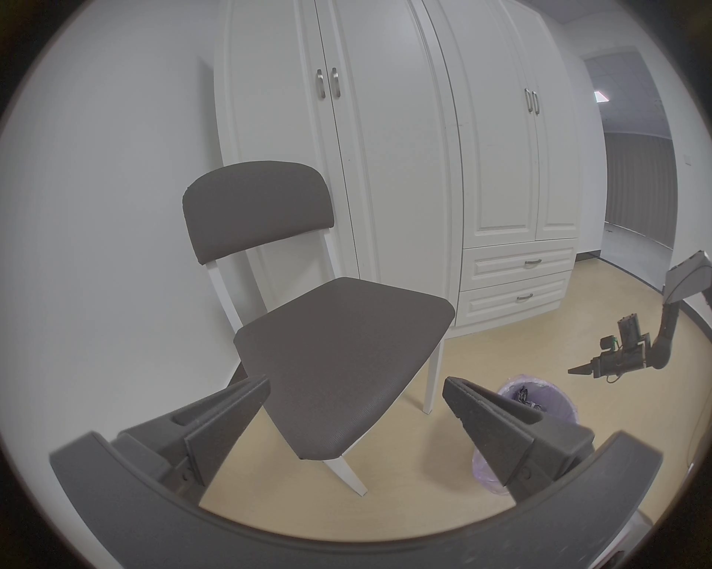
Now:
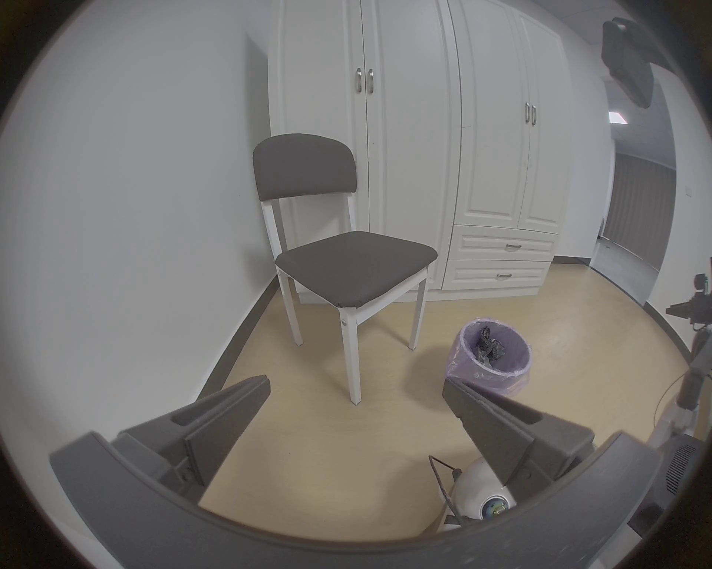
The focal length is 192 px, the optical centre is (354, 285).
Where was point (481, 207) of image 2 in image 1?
[494, 222]
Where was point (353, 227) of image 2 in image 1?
[337, 272]
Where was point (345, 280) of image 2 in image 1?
[314, 401]
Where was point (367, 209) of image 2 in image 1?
[352, 245]
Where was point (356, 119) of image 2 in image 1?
[324, 133]
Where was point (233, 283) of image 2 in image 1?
[205, 351]
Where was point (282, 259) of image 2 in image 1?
[239, 340]
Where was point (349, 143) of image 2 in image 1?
[317, 164]
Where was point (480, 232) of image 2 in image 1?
[494, 253]
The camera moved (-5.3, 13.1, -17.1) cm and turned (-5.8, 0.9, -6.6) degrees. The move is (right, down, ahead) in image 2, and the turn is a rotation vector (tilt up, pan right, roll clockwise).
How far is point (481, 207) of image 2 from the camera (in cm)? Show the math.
Match in image 1: (494, 222)
Lens distortion: too large to triangulate
Estimated depth ~ 77.2 cm
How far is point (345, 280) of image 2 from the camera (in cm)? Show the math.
Match in image 1: (314, 401)
Lens distortion: too large to triangulate
Estimated depth ~ 41.1 cm
